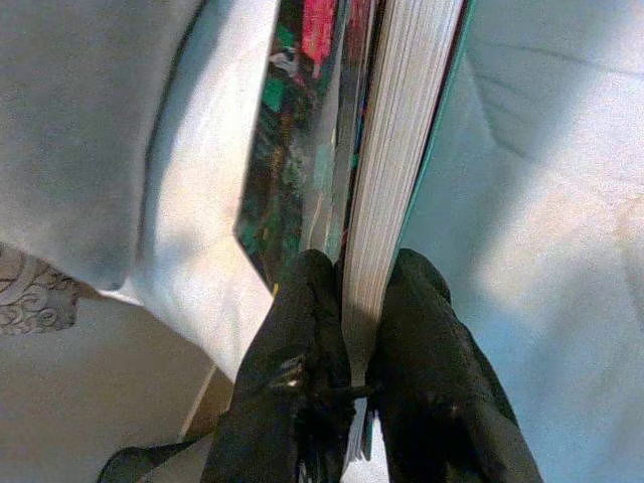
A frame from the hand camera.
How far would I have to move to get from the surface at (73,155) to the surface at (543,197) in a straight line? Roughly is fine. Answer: 9 in.
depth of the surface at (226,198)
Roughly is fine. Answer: 9 in.
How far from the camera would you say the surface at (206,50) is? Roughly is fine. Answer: 9 in.
